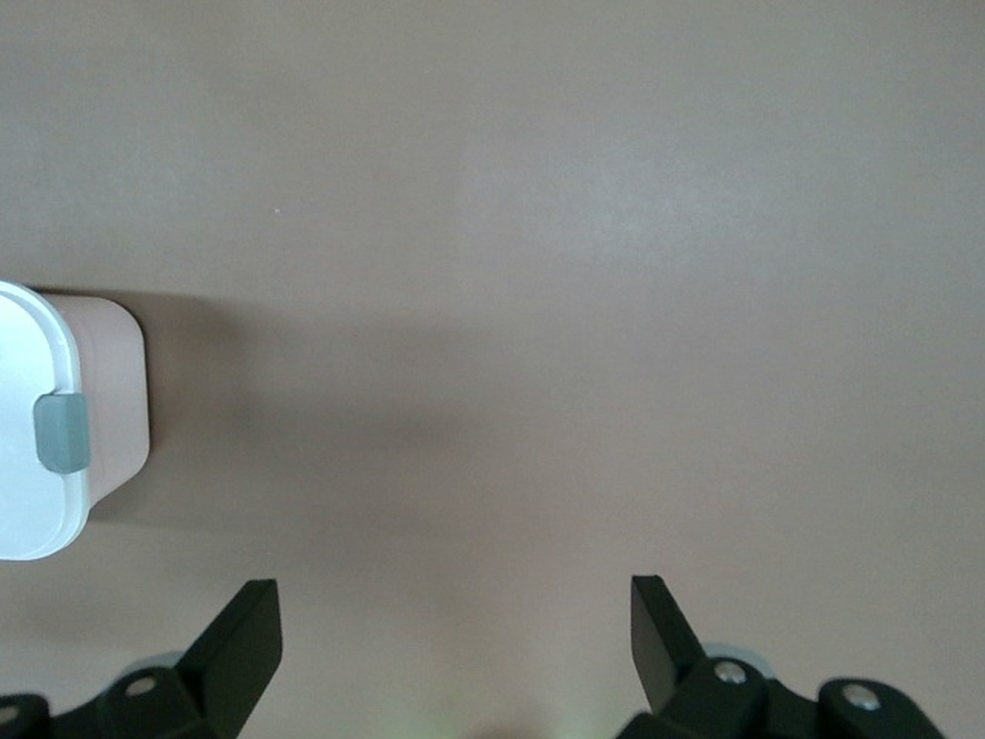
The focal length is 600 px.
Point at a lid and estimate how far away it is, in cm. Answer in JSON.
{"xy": [42, 401], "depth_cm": 47.1}
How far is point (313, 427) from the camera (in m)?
0.63
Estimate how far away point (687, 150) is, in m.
0.55
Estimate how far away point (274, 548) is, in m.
0.66
